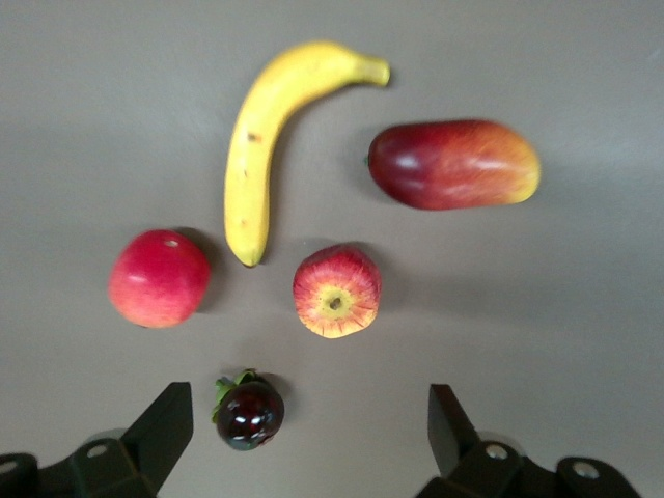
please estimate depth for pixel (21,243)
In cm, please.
38 cm
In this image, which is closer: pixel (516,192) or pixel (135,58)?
pixel (516,192)
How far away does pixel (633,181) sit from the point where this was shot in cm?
31 cm
